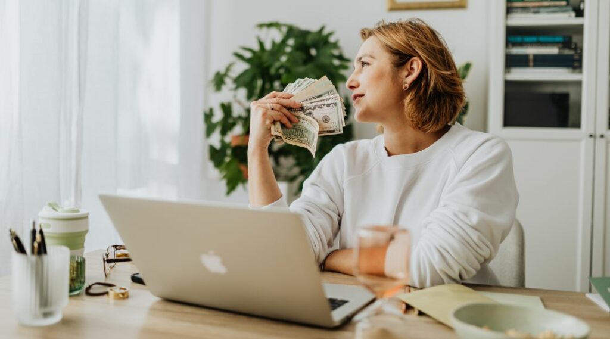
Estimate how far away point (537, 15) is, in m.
2.742
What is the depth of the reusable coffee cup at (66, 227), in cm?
107.0
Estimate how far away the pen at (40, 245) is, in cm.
82.1
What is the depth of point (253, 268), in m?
0.797
